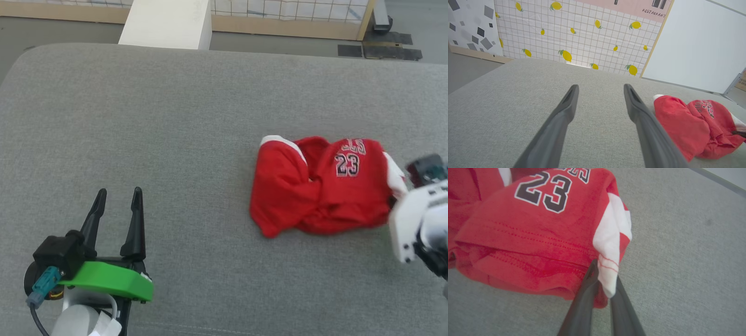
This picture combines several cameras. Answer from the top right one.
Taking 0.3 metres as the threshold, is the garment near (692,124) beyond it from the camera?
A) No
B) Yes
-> A
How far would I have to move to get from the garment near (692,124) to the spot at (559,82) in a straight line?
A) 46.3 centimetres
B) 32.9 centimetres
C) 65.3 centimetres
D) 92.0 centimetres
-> B
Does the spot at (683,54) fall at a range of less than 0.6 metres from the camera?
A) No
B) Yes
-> A
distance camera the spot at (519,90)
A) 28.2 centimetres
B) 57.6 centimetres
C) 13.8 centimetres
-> A
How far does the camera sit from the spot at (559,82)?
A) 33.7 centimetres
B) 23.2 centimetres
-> A
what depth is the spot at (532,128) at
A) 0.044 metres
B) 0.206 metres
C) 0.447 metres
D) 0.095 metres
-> B
